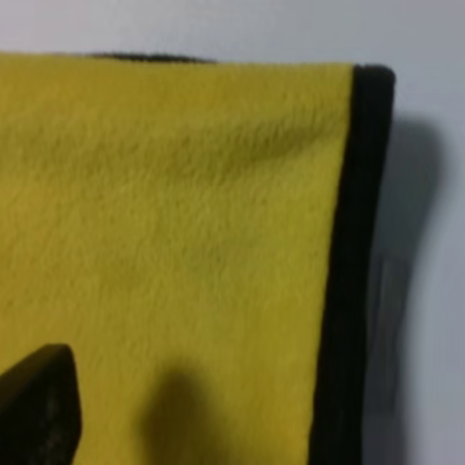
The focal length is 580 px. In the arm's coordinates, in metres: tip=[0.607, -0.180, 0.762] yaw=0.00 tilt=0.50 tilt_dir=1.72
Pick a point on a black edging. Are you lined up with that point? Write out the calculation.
Black edging: pixel (335, 445)
Where the gripper would land: (306, 375)
Offset right in the image ≈ 0.007 m
Offset up in the image ≈ -0.015 m
Image right, in the arm's axes = (cos(yaw), sin(yaw)) = (cos(0.00), sin(0.00)) = (1.000, 0.000)
Image up, in the arm's axes = (-sin(yaw), cos(yaw)) = (0.000, 1.000)
Move = offset right × image right + offset up × image up = 0.007 × (1.000, 0.000) + (-0.015) × (0.000, 1.000) = (0.007, -0.015) m
Goal = tip + move = (0.607, -0.180) + (0.007, -0.015) = (0.614, -0.195) m
Distance to move = √(0.007² + (-0.015)²) = 0.017 m
Lined up (within 0.02 m)? 0.017 < 0.02, so yes
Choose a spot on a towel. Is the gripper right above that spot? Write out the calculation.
Towel: pixel (173, 213)
Where the gripper would land: (306, 375)
Offset right in the image ≈ -0.033 m
Offset up in the image ≈ 0.039 m
Image right, in the arm's axes = (cos(yaw), sin(yaw)) = (cos(0.00), sin(0.00)) = (1.000, 0.000)
Image up, in the arm's axes = (-sin(yaw), cos(yaw)) = (0.000, 1.000)
Move = offset right × image right + offset up × image up = -0.033 × (1.000, 0.000) + 0.039 × (0.000, 1.000) = (-0.033, 0.039) m
Goal = tip + move = (0.607, -0.180) + (-0.033, 0.039) = (0.574, -0.141) m
Distance to move = √((-0.033)² + 0.039²) = 0.051 m
Lined up (within 0.02 m)? 0.051 ≥ 0.02, so no
